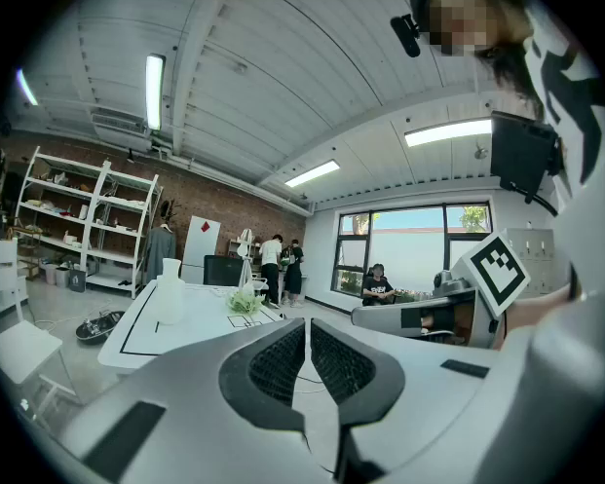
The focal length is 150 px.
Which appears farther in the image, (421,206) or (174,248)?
(421,206)

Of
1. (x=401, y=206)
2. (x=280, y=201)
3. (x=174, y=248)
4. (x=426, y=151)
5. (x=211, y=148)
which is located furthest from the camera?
(x=280, y=201)

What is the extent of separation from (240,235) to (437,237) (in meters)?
4.221

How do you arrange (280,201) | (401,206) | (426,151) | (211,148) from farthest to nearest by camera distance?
(280,201) → (401,206) → (211,148) → (426,151)

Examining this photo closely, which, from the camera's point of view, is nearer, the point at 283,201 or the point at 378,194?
the point at 378,194

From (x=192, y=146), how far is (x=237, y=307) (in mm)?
3360

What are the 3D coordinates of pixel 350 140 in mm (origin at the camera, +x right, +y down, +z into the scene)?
(683, -1485, 1840)

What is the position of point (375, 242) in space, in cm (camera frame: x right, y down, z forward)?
(168.0, 1.9, 315.8)

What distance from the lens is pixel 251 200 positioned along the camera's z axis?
11.498 feet

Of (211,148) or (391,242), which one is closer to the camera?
(211,148)

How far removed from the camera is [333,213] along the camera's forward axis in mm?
3968

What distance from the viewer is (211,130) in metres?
1.881

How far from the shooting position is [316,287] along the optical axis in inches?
157.03

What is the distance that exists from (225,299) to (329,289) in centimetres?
330.0

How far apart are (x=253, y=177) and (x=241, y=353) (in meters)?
3.885

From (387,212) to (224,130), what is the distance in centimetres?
360.7

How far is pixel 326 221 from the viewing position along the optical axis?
4105mm

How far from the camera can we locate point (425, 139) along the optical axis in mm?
1107

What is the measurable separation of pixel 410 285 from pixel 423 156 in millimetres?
2350

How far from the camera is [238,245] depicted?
323.7 cm

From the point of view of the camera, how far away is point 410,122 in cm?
122.7

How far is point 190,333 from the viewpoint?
1.088ft

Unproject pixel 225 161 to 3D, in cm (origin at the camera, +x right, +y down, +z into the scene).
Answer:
(-167.2, -175.1, 277.0)
